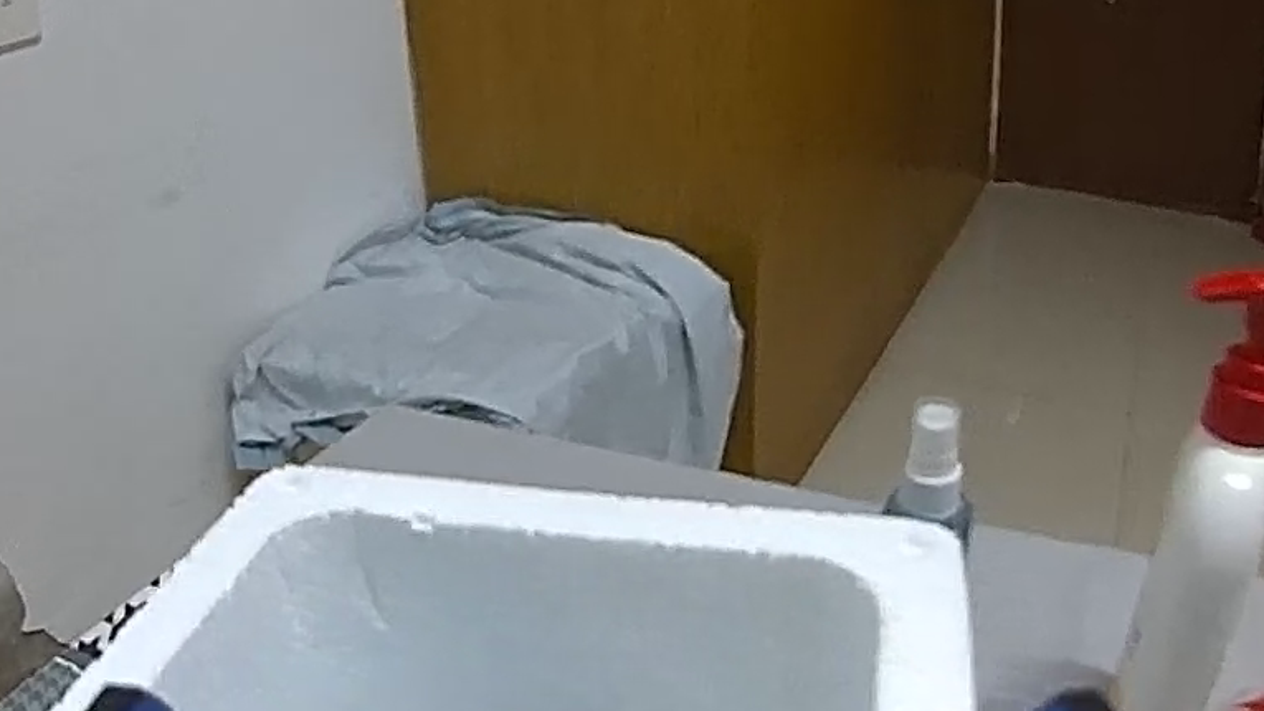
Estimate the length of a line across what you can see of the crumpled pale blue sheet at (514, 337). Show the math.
Actual size: about 71.1 cm
Edge pixels: (243, 342), (744, 333)
Size in pixels = sqrt((744 - 243)^2 + (342 - 333)^2) = 501 px
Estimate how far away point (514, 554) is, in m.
0.239
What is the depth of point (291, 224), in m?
1.423
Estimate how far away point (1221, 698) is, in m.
0.361
